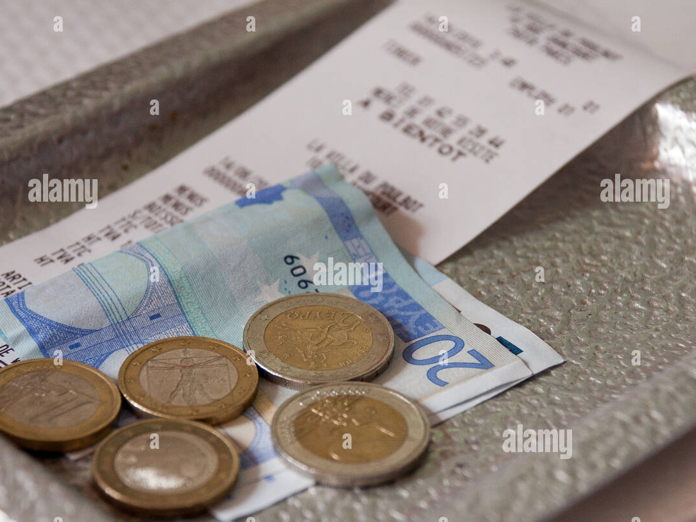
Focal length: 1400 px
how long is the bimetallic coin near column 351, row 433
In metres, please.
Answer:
0.025 m
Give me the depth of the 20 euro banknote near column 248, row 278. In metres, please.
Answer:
0.258 m
